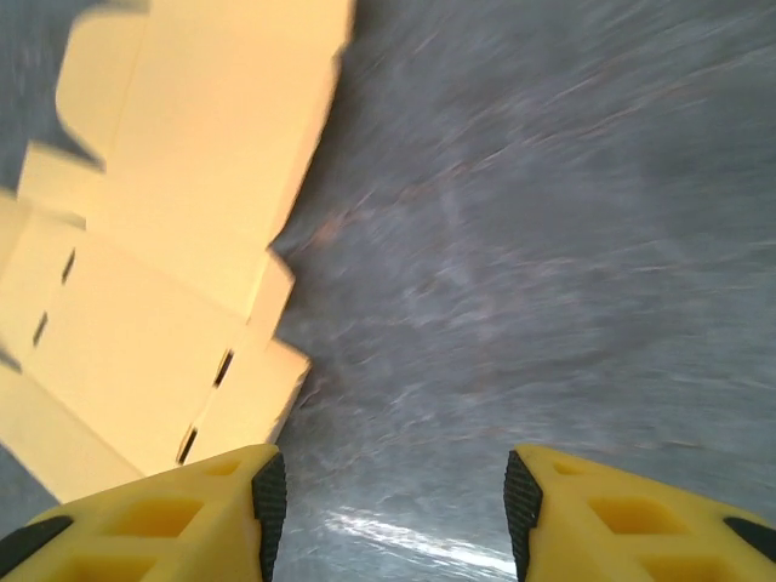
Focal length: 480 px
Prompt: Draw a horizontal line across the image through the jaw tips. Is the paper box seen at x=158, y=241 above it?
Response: yes

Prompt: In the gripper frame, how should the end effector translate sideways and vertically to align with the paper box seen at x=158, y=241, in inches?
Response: left by 5.4, down by 1.0

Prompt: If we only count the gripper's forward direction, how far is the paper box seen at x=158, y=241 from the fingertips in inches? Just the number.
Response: 7.6

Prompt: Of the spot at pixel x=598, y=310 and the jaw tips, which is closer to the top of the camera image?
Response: the spot at pixel x=598, y=310

